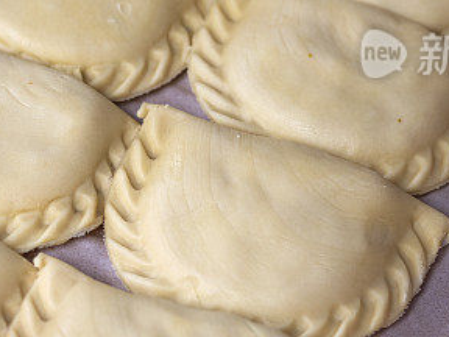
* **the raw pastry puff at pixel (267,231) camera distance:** 21.9 inches
